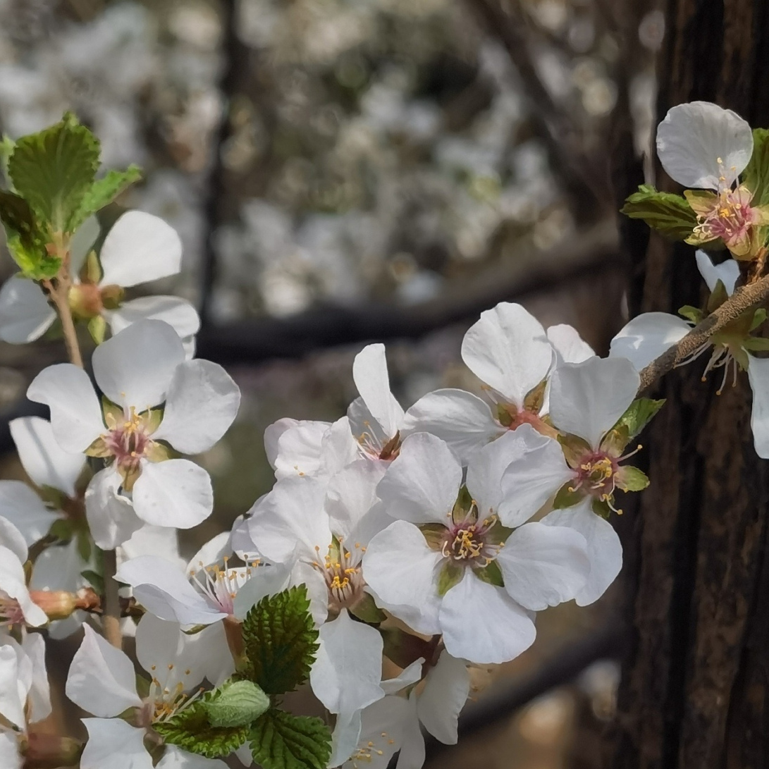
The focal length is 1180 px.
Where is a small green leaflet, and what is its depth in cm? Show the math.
Location: (57, 172)
Opposite edges: (52, 232), (65, 115)
Size in the image = √((65 - 52)² + (232 - 115)²) = 118 px
True size ≈ 1.4 cm
Distance = focal length · true size / size in the image = 1180 · 1.4 / 118 = 14.0 cm
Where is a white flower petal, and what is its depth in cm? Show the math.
Location: (404, 575)
Opposite edges: (388, 526), (423, 632)
Size in the image = √((423 - 388)² + (632 - 526)²) = 112 px
True size ≈ 1.1 cm
Distance = focal length · true size / size in the image = 1180 · 1.1 / 112 = 11.6 cm
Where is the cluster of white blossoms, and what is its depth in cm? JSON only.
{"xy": [284, 576], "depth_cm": 12.2}
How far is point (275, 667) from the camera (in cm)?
12.1
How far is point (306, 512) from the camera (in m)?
0.124
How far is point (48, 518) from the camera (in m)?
0.149
